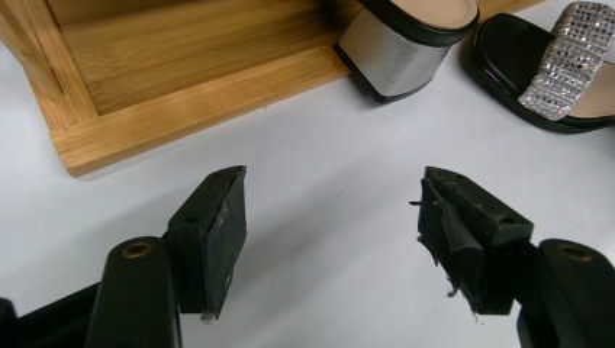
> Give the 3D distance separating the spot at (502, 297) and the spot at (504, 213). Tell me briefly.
Somewhere around 2.0 cm.
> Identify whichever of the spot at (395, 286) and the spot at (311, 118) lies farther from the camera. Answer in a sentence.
The spot at (311, 118) sits farther back.
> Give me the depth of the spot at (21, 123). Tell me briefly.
14.5 cm from the camera.
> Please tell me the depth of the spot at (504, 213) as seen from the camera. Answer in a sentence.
It's 7.2 cm away.
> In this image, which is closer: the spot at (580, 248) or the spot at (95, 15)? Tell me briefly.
Should be the spot at (580, 248).
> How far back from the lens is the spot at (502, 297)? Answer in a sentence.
I'd estimate 7.3 cm.
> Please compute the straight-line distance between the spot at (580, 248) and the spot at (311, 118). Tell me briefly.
About 14.0 cm apart.
